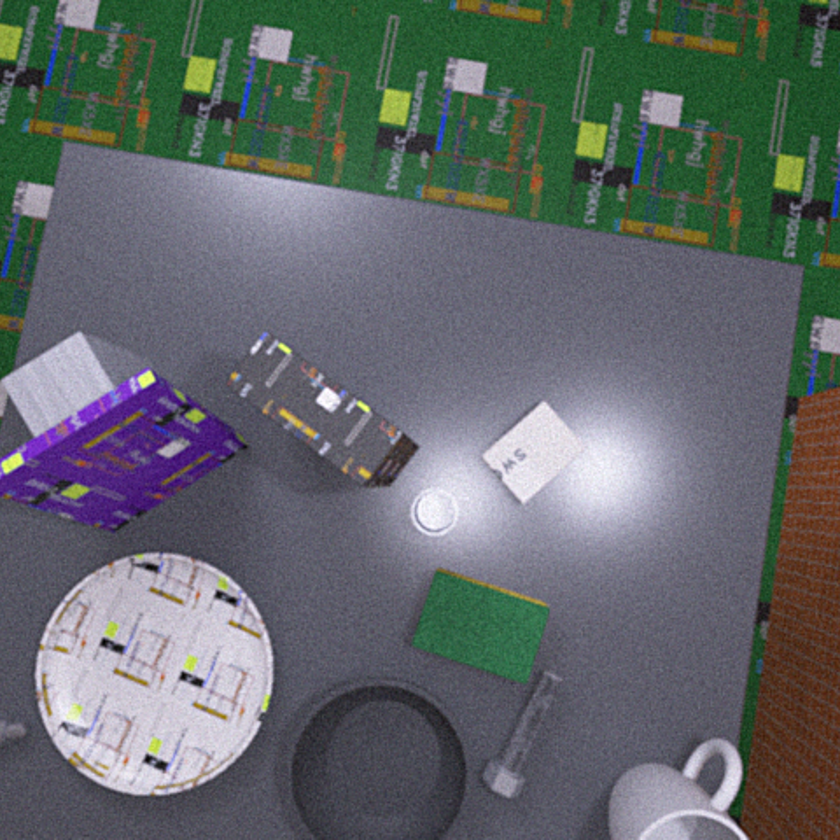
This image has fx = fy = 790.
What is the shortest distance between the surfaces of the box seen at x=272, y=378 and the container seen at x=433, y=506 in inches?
0.9
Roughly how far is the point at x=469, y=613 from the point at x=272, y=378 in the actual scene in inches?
9.1
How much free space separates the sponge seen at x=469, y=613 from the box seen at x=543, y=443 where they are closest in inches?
2.5
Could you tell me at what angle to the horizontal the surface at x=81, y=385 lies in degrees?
0
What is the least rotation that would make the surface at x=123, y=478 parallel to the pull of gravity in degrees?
16
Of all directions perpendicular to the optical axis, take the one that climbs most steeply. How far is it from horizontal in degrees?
6
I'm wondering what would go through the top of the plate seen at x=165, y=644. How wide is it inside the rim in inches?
6.5
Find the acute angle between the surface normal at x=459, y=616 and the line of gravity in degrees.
0
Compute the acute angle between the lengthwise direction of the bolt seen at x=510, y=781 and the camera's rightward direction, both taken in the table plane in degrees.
63
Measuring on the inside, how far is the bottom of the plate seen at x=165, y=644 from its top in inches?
0.5
